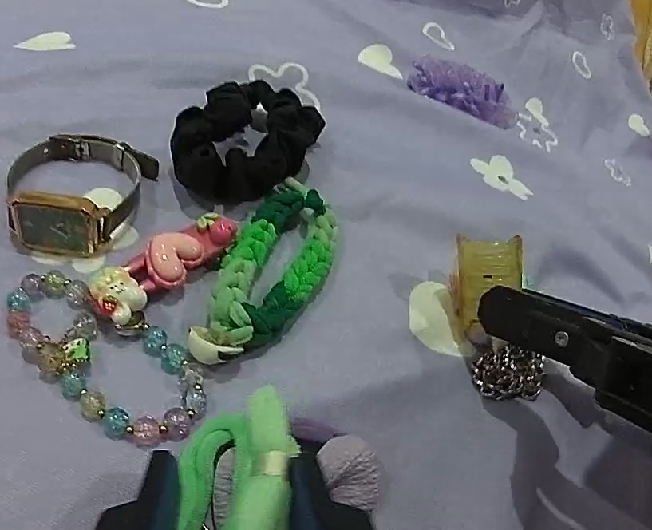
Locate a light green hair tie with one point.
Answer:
(248, 504)

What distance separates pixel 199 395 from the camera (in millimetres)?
140

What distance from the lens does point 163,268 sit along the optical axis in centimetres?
15.6

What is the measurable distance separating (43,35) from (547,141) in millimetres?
390

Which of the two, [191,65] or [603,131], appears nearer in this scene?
[191,65]

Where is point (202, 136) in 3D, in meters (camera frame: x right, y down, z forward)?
(-0.048, -0.053, 0.191)

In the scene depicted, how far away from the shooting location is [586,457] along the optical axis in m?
0.171

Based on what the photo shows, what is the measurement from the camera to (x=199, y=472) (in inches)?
4.65

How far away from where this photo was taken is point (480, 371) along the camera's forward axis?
188mm

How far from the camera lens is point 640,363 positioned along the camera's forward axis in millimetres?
113

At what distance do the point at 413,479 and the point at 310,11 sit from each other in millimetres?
356

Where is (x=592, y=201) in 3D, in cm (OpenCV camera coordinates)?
(20.4, -5.4, 33.4)

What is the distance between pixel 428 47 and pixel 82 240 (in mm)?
381

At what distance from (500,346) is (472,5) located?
0.447 m

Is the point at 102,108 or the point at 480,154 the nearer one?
the point at 102,108

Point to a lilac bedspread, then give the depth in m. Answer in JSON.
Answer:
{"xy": [96, 17], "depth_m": 0.269}

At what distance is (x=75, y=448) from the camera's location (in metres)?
0.118

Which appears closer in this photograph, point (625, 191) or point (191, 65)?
point (191, 65)

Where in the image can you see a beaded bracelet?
(104,369)

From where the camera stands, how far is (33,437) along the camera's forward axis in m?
0.115
